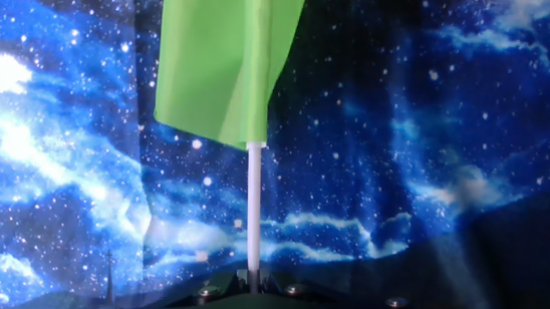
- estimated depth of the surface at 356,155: 444 millimeters.
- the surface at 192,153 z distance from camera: 447 millimeters.
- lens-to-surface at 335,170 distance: 446 millimeters.
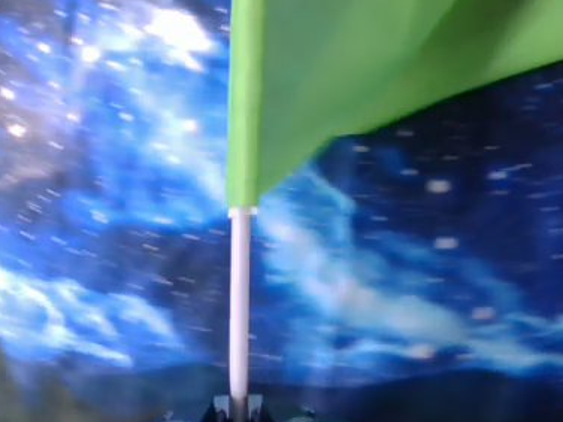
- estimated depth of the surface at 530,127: 451 millimeters.
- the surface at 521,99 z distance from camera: 450 millimeters.
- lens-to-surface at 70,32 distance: 469 millimeters.
